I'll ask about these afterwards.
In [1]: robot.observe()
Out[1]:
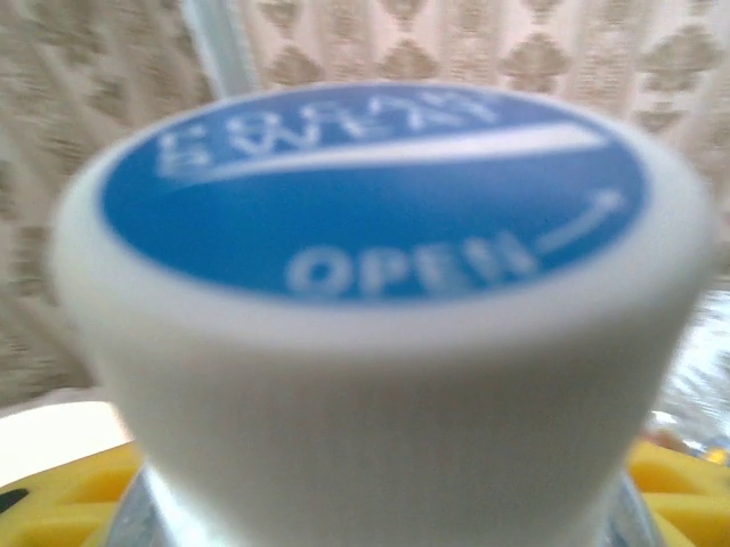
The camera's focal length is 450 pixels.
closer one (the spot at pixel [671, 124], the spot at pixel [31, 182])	The spot at pixel [31, 182]
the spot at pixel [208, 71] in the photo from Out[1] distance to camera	530 mm
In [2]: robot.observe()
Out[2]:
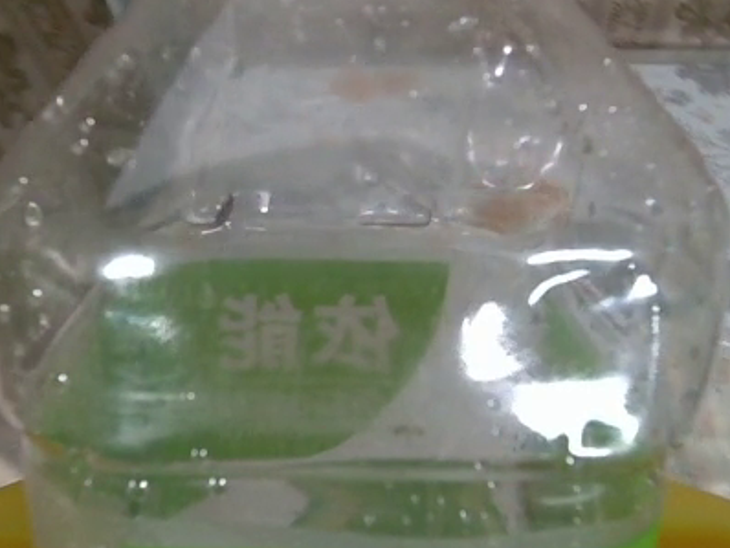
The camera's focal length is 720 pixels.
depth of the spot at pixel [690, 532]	75 mm
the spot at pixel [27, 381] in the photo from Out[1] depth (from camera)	345 mm
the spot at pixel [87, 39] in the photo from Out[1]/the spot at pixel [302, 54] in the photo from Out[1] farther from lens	The spot at pixel [302, 54] in the photo from Out[1]
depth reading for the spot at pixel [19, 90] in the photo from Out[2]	491 mm
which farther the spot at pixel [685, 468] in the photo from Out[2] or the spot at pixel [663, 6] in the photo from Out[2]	The spot at pixel [663, 6] in the photo from Out[2]
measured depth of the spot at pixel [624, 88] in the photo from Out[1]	483 mm
